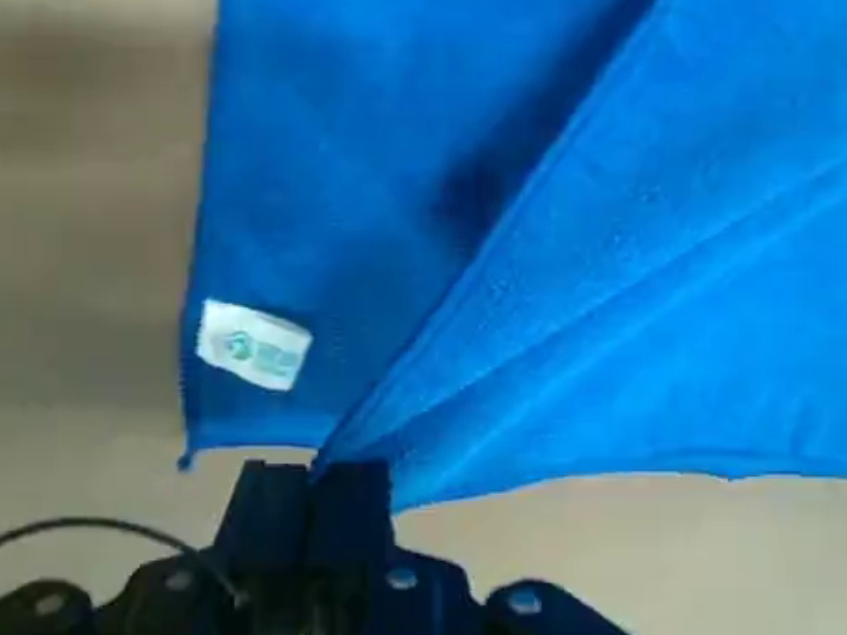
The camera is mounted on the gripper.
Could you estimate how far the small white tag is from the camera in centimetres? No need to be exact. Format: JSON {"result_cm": 23}
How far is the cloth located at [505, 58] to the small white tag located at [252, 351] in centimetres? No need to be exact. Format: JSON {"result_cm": 12}
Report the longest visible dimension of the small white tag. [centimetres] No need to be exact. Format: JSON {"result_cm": 3}
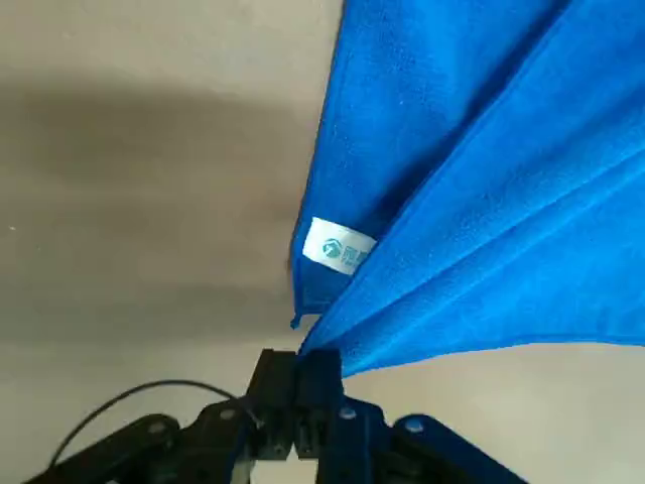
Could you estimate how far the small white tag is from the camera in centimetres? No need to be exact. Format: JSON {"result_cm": 19}
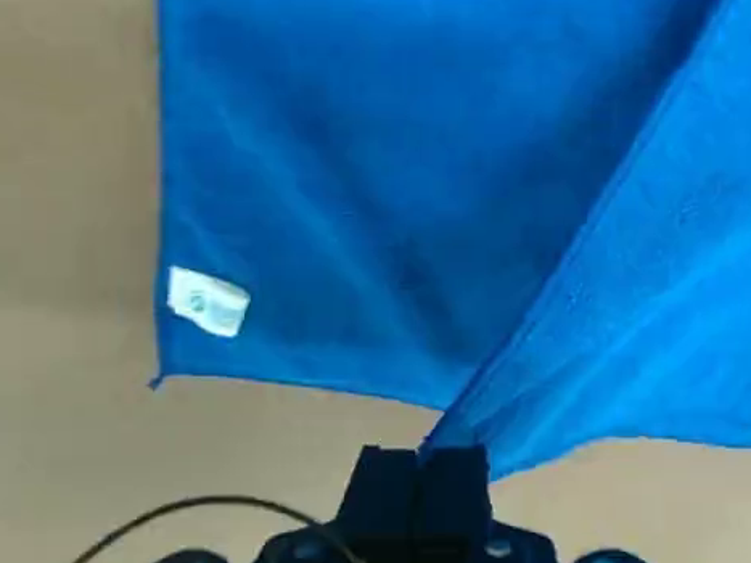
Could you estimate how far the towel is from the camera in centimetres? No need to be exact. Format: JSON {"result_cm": 24}
